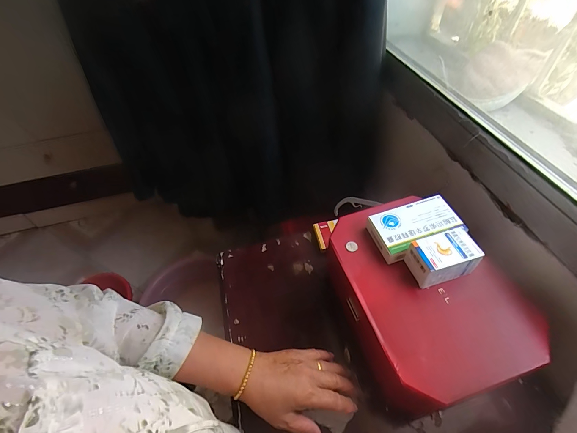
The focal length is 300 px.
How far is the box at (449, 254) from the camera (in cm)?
42.8
